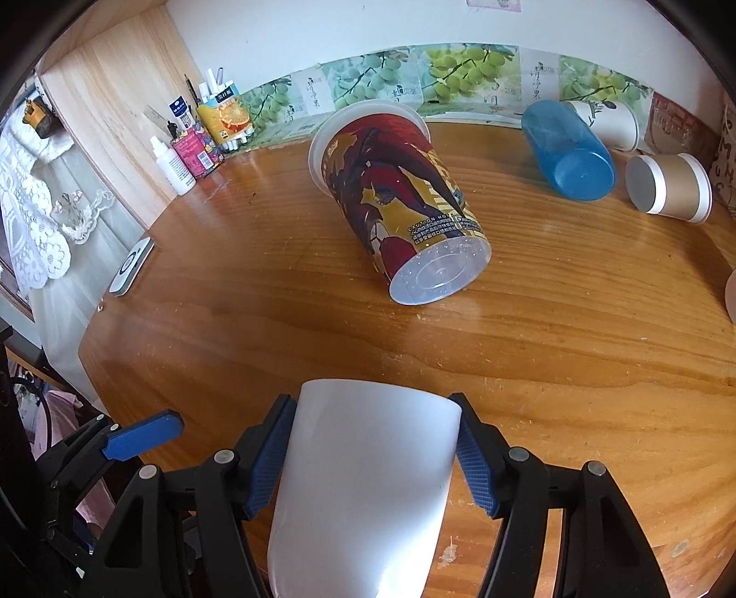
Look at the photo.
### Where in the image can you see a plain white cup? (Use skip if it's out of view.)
(x=368, y=479)

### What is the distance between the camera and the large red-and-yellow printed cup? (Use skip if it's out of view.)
0.119m.

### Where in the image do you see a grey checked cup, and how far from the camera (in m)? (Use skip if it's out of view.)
skip

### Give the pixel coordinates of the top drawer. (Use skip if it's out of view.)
skip

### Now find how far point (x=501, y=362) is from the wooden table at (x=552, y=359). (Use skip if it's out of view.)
0.029m.

